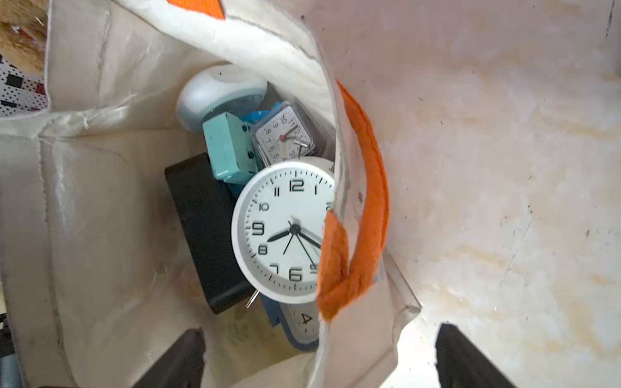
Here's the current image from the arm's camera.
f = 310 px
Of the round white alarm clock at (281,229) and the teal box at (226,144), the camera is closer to the round white alarm clock.
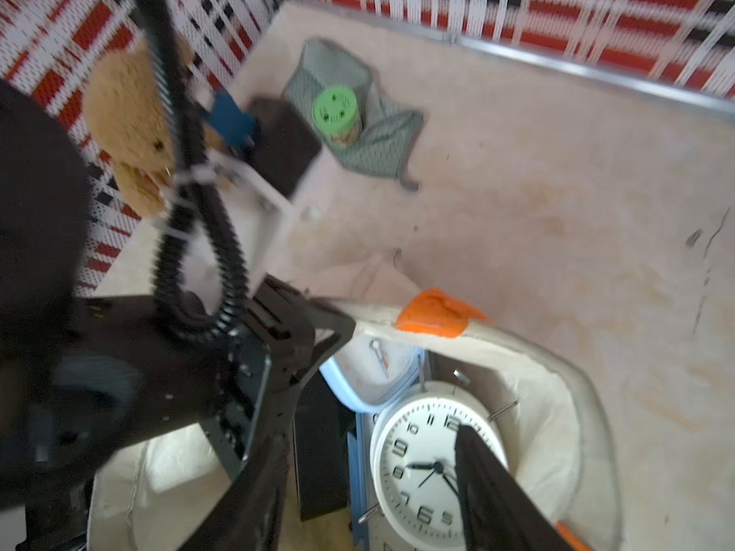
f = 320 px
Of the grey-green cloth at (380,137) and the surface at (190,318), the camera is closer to the surface at (190,318).
